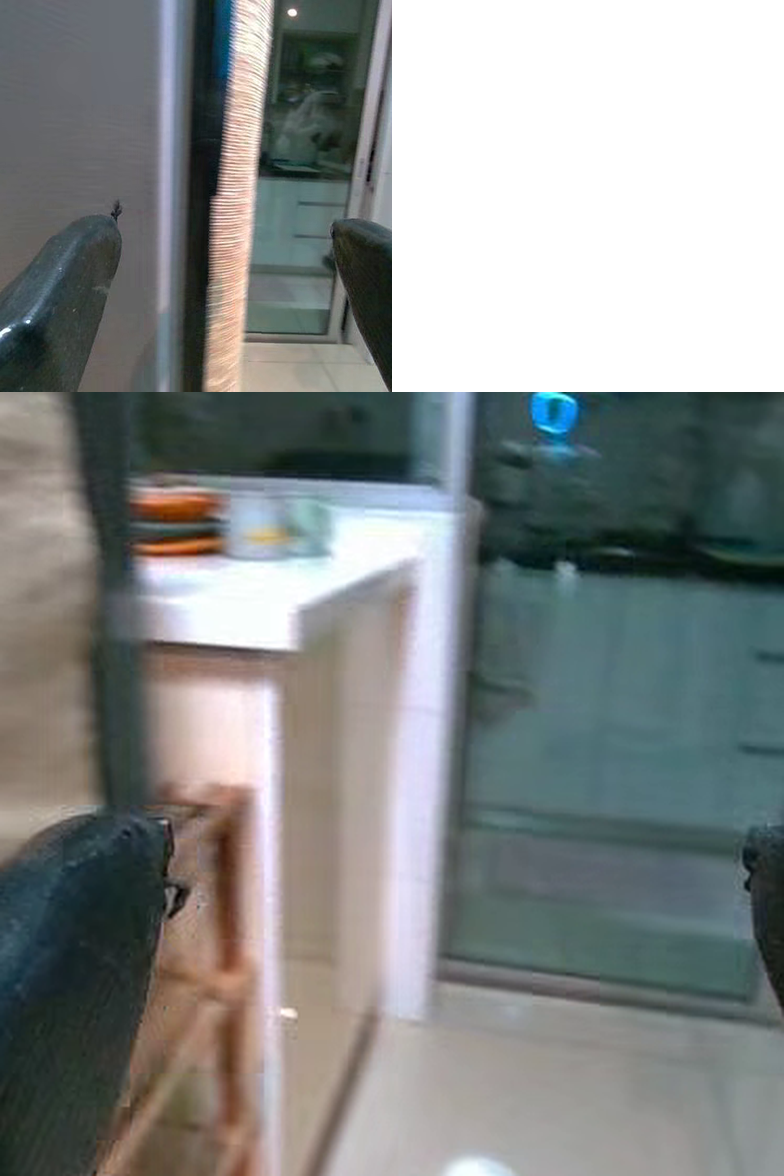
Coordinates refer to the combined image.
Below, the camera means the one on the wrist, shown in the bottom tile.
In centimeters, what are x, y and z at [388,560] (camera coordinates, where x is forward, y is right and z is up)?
(100.5, -0.4, 26.4)

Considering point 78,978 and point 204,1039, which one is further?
point 204,1039

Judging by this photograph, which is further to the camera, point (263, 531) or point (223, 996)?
point (263, 531)

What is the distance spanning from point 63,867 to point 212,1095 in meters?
0.798

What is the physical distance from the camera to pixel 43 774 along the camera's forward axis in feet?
1.532

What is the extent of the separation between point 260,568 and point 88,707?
0.441m

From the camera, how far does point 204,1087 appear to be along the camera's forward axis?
0.797 m

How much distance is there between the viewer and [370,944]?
1.183 metres

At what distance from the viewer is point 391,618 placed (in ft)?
3.617

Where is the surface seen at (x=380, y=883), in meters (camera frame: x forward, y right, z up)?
(1.217, -0.017, -0.141)

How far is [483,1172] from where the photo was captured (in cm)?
107.9

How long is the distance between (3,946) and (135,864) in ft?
0.076

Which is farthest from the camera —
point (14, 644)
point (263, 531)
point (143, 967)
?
point (263, 531)

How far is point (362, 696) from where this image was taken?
99.7 cm

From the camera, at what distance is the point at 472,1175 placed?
1075mm

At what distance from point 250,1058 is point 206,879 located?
20.0cm

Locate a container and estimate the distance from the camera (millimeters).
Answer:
[278,524], 998 millimeters

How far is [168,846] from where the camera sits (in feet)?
0.328
